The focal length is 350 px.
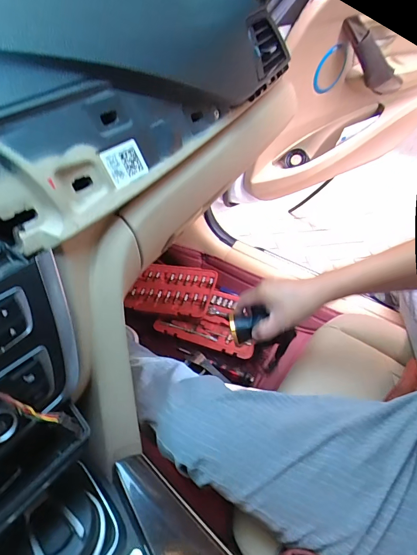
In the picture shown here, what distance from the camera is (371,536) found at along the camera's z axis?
1.144 ft

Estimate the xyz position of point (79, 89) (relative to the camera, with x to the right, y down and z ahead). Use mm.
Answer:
(-108, -158, 294)

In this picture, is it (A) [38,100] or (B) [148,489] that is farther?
(B) [148,489]

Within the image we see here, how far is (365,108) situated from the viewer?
121.5 cm

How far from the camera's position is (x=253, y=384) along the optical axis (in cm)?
77.9

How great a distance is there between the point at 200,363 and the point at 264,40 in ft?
2.06

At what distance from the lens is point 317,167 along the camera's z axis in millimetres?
1096

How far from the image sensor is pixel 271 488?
0.36 meters

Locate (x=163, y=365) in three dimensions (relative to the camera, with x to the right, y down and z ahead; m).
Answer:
(-0.072, 0.139, 0.554)

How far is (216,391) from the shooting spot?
0.41 m

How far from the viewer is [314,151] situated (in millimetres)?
1211

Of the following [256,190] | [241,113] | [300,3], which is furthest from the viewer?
[256,190]

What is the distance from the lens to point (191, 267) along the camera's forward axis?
992 millimetres

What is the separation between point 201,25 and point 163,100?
12.8 centimetres

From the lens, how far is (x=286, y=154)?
1.12 meters

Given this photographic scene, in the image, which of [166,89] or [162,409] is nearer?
[166,89]

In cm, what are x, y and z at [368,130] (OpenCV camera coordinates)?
(53.9, -49.4, 117.8)

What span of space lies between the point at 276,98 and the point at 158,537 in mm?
609

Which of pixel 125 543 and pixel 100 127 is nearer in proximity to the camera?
pixel 100 127

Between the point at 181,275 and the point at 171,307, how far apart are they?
12.3 cm

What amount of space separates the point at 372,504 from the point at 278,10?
0.93m

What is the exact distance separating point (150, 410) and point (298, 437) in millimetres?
176

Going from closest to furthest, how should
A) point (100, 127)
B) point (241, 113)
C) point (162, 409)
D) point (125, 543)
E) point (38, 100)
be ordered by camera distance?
point (38, 100), point (100, 127), point (125, 543), point (162, 409), point (241, 113)
